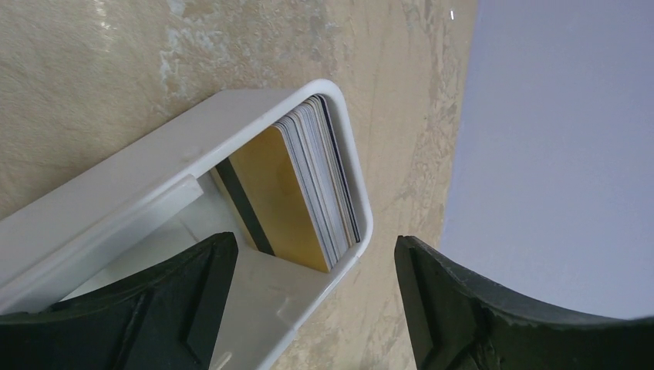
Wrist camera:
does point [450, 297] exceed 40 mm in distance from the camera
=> Yes
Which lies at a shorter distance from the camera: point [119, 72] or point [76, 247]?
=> Point [76, 247]
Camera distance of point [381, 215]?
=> 307 mm
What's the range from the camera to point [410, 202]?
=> 347 mm
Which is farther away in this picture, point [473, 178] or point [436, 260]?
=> Point [473, 178]
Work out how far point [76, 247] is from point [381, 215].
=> 252 mm
